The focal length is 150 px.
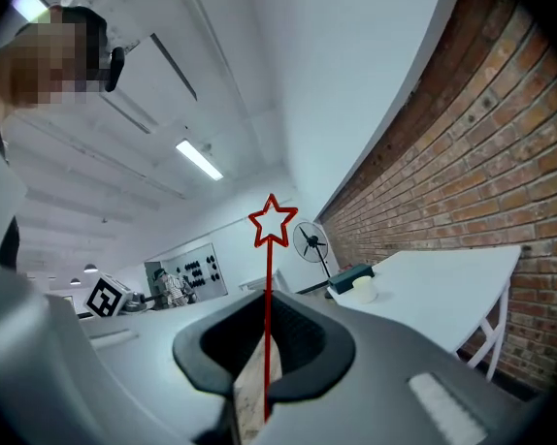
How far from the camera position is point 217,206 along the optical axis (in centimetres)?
359.1

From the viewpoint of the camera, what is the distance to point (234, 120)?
6.792 ft

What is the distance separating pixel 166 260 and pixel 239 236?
14.562ft

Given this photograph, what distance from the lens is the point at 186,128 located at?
72.70 inches

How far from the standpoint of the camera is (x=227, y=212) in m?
3.539

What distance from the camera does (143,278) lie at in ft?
13.185

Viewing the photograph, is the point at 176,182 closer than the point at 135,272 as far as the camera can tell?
Yes

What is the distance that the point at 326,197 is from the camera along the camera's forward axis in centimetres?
170.4

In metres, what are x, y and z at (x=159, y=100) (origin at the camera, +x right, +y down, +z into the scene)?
(-1.170, -1.234, 0.933)

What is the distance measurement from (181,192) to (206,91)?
281.4 cm

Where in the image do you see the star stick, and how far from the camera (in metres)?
[272, 221], 3.374 metres

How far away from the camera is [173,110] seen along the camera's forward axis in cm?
111.6

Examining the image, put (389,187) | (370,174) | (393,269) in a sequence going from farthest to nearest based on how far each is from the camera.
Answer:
(370,174)
(389,187)
(393,269)

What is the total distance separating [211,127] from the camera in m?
2.026

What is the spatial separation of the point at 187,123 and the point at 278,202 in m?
2.418

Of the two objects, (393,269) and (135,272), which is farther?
(135,272)

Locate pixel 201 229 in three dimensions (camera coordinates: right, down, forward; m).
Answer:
(-2.031, 0.184, 3.568)

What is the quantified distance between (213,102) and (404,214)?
2.526 meters
